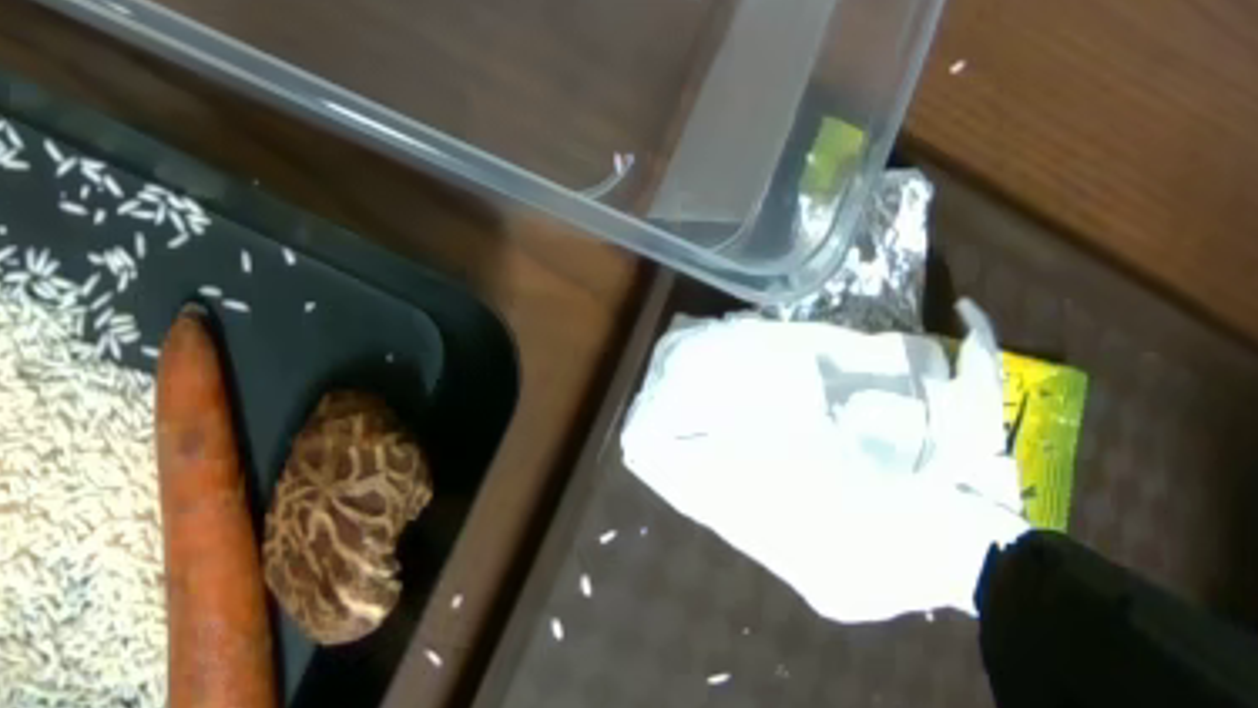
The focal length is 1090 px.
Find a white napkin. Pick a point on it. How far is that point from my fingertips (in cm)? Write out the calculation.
Where the fingertips would meet: at (464, 592), depth: about 9.5 cm
White napkin: at (813, 437), depth: about 30.9 cm
Forward = object depth - fingertip depth = 30.9 - 9.5 = 21.4 cm
Right of the fingertips: about 9.7 cm
Down from the fingertips: about 3.2 cm
Distance = sqrt(forward^2 + right^2 + down^2) = sqrt(21.4^2 + 9.7^2 + 3.2^2) = 23.7 cm
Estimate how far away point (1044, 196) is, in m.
0.372
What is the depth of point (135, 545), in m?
0.286
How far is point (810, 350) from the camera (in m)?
0.310
